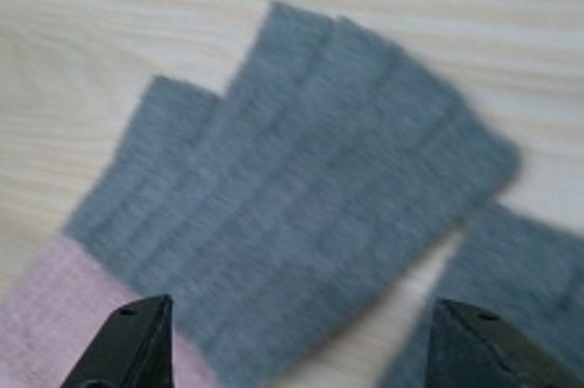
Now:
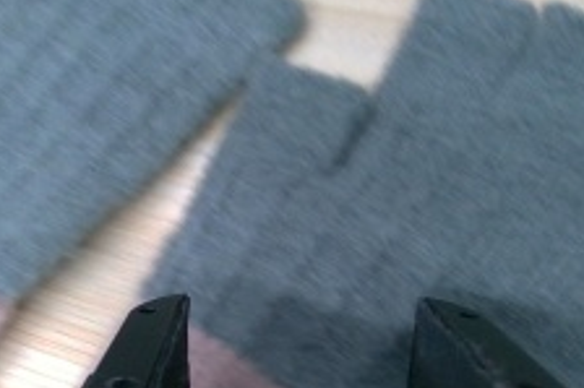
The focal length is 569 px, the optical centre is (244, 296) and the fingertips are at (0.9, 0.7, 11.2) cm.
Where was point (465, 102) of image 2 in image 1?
out of view
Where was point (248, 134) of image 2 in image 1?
[470, 272]
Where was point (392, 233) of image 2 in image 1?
out of view
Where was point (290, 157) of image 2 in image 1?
[513, 299]
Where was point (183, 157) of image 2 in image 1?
[402, 285]
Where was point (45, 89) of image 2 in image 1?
[278, 215]
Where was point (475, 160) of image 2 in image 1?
out of view
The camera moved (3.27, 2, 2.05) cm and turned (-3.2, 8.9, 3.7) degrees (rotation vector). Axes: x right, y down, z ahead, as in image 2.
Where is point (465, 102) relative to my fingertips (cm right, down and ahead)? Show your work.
Same point in image 1: out of view, so can't triangulate
Depth by eye ≈ 12.0 cm
Right of the camera = (x − centre x) × depth / focal length = (465 − 244) × 12.0 / 569 = 4.7 cm
Down from the camera = (y − centre y) × depth / focal length = (102 − 296) × 12.0 / 569 = -4.1 cm
From the fingertips = (right, down, depth) − fingertips = (4.7, -4.1, 12.0) − (0.9, 0.7, 11.2) = (3.8, -4.8, 0.8) cm
Is that point where the fingertips would close? no
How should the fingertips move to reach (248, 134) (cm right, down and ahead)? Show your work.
Same point in image 1: (470, 272)
Lens distortion: small
Corrected for the turn = (470, 272) rotated by (3.2, -8.9, -3.7) degrees = (371, 231)
Disparity in x = 371 − 248 = 123 px
Pixels from centre = 371 − 244 = 127 px
Depth = (focal length × move right − pixels from centre × move ahead) / disparity = (569 × 3.27 − 127 × 2.05) / 123 = (1860.63 − 260.35) / 123 = 1600.28 / 123 = 13.0 cm
Right of the camera = (x − centre x) × depth / focal length = (248 − 244) × 13.0 / 569 = 0.1 cm
Down from the camera = (y − centre y) × depth / focal length = (134 − 296) × 13.0 / 569 = -3.7 cm
From the fingertips = (right, down, depth) − fingertips = (0.1, -3.7, 13.0) − (0.9, 0.7, 11.2) = (-0.8, -4.4, 1.8) cm
Is that point where the fingertips would close? no
